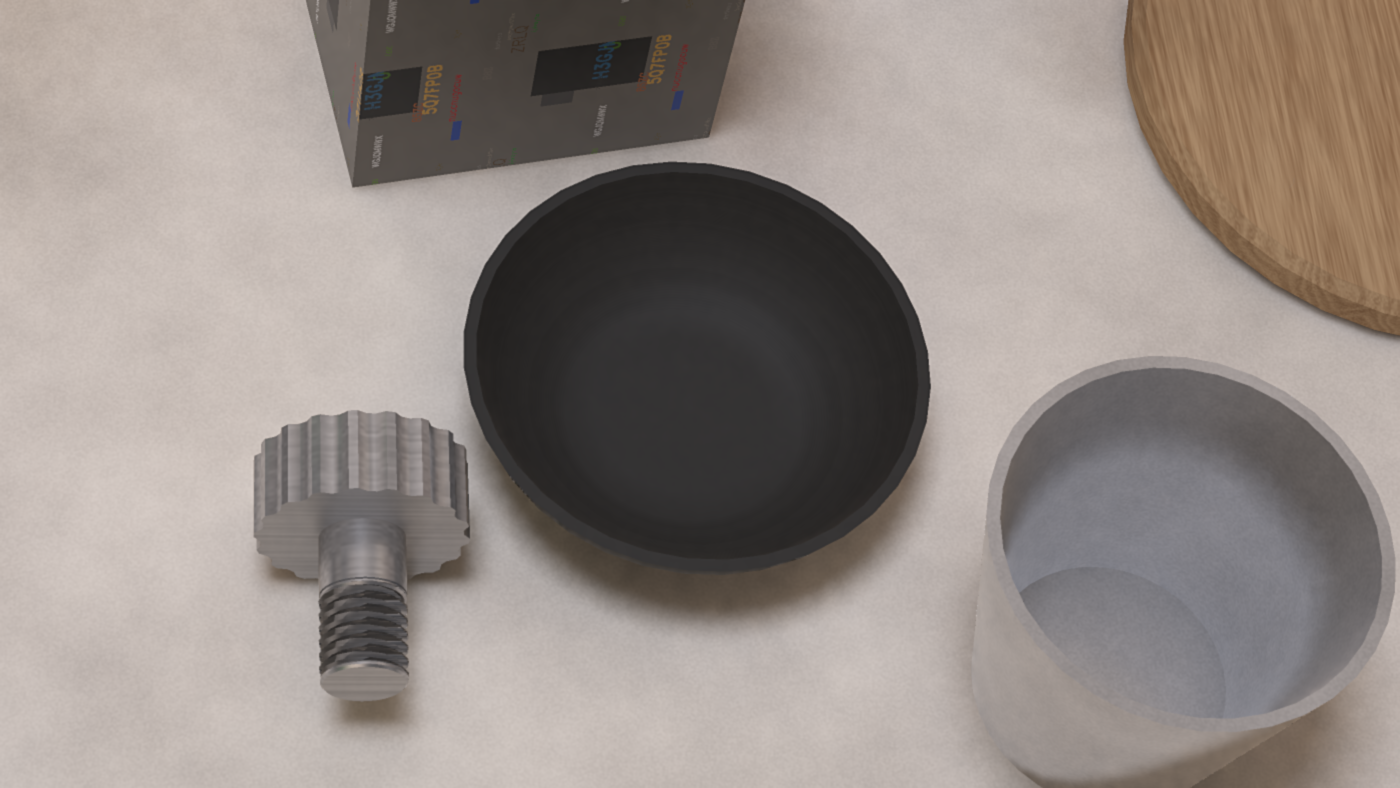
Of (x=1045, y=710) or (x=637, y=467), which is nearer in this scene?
(x=1045, y=710)

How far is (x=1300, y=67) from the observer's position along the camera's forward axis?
32.73 inches

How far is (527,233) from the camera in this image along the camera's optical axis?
2.475ft

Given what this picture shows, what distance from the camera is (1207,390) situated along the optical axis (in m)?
0.711

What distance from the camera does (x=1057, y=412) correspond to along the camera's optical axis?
2.303ft

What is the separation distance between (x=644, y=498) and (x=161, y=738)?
0.125 metres

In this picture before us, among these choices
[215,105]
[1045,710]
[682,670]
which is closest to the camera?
[1045,710]

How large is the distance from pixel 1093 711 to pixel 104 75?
0.297m

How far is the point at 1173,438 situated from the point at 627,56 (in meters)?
0.159

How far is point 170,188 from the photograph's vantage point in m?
0.780

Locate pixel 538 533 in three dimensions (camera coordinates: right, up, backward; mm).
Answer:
(-38, -32, -749)

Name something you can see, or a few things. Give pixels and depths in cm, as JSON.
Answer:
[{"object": "cup", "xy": [1170, 574], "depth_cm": 75.7}, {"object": "bowl", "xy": [696, 367], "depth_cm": 77.2}]

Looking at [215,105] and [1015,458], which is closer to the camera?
[1015,458]

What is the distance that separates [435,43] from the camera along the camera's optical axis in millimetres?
742

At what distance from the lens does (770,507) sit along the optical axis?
0.754 meters

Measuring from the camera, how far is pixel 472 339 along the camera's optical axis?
2.418ft

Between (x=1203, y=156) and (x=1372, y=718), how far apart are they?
0.494 ft

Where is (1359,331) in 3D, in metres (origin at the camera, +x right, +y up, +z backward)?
(0.166, 0.016, -0.811)
